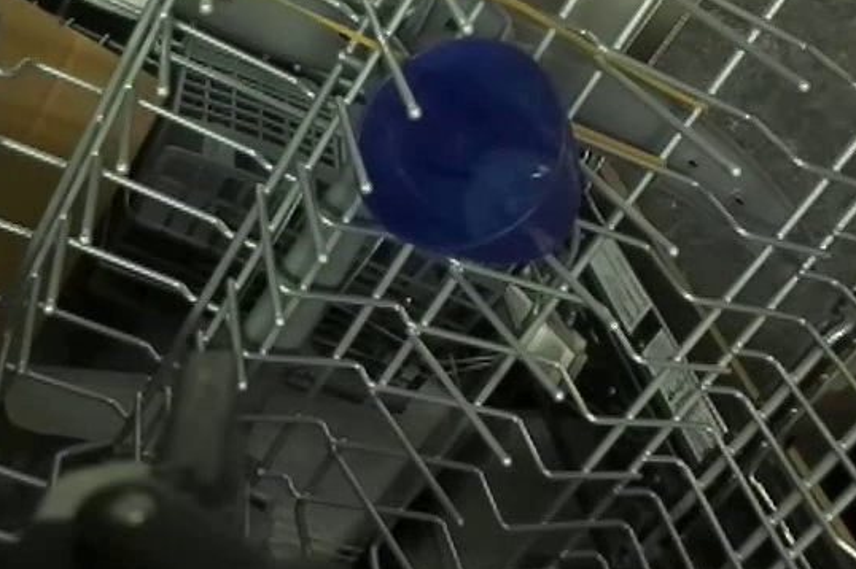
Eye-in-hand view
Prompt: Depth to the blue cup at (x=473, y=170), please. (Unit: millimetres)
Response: 408

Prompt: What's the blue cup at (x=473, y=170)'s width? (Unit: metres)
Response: 0.075

